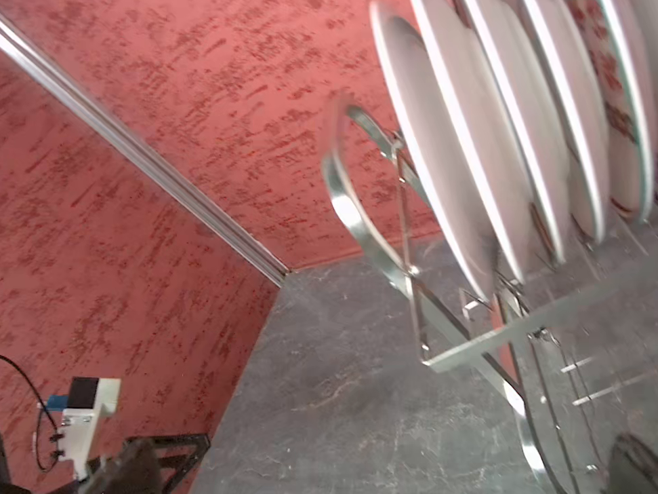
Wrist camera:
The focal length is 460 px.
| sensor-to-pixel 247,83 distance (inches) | 29 |
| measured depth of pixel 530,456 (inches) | 14 |
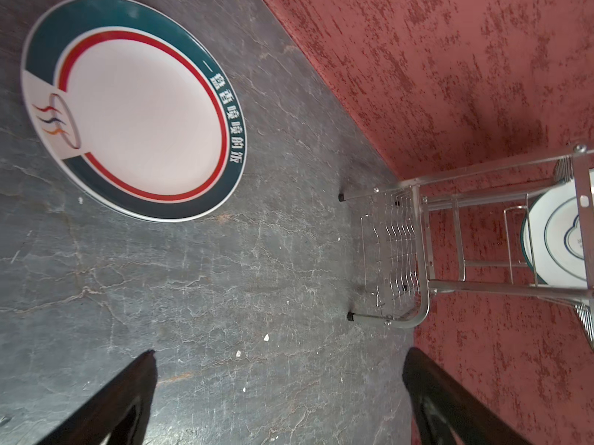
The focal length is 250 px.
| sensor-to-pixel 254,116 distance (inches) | 15 |
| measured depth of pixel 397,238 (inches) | 30 |
